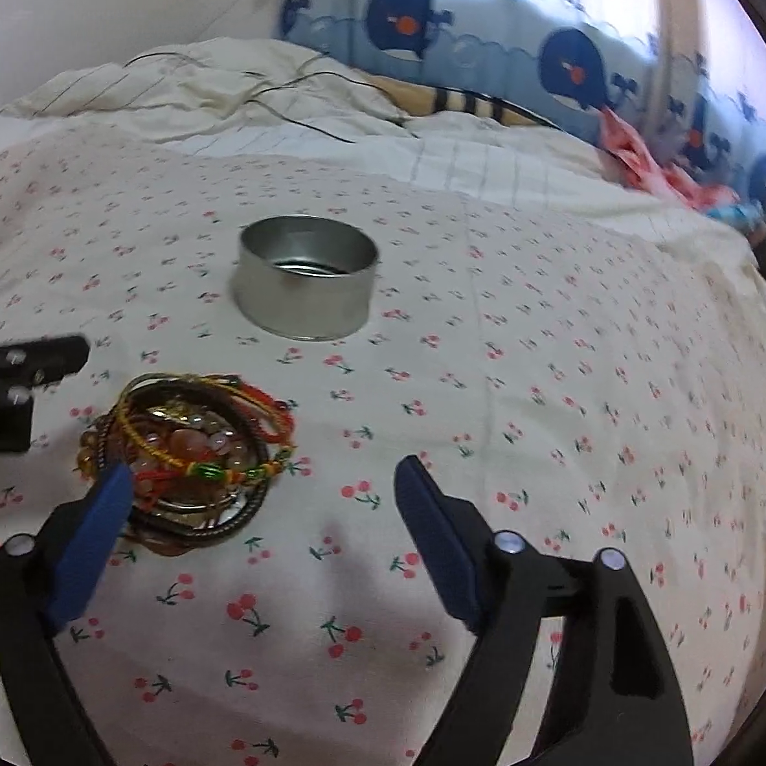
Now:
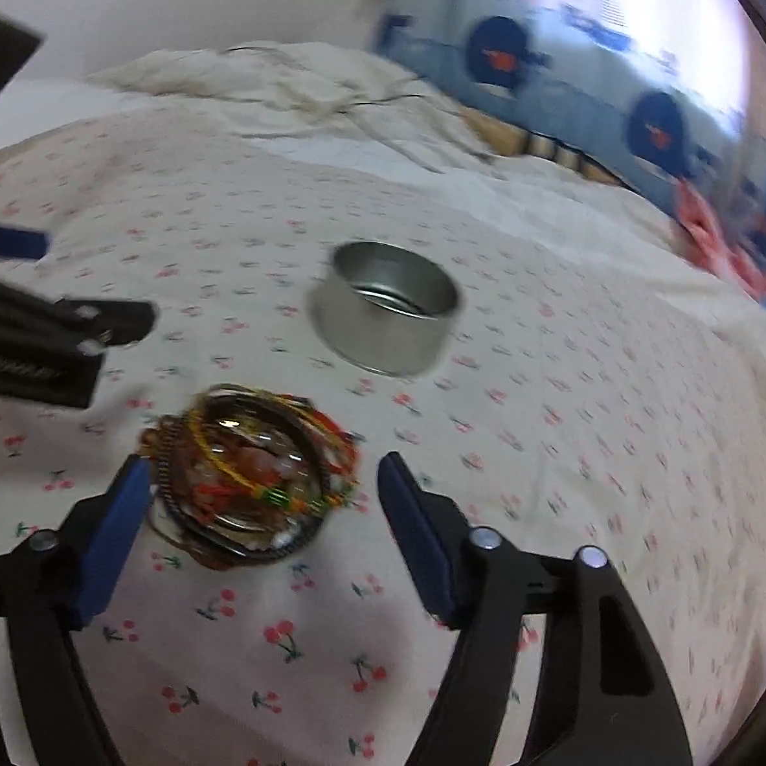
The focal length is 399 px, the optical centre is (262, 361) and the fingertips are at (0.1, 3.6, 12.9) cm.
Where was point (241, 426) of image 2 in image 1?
[171, 412]
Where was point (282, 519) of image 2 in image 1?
[225, 494]
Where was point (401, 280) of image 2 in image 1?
[317, 248]
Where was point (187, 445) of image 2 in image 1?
[120, 438]
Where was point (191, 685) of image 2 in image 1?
[162, 672]
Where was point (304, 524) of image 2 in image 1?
[249, 495]
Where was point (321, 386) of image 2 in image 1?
[249, 361]
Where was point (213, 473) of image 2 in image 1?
[149, 460]
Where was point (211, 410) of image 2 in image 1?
[138, 400]
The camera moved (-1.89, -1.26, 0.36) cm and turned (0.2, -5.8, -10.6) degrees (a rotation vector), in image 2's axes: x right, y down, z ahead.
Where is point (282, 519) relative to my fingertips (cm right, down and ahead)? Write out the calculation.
In image 1: (225, 494)
Lens distortion: too large to triangulate
Depth ≈ 16.3 cm
Right of the camera ≈ 0.9 cm
Down from the camera ≈ 6.8 cm
From the fingertips = (right, down, depth) - fingertips = (0.9, 6.8, 16.3) - (0.1, 3.6, 12.9) = (0.8, 3.2, 3.4) cm
Between the fingers? no
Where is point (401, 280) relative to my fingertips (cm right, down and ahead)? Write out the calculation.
In image 1: (317, 248)
Lens distortion: too large to triangulate
Depth ≈ 29.8 cm
Right of the camera ≈ 10.9 cm
Down from the camera ≈ -6.4 cm
From the fingertips = (right, down, depth) - fingertips = (10.9, -6.4, 29.8) - (0.1, 3.6, 12.9) = (10.8, -10.0, 16.9) cm
Between the fingers? no
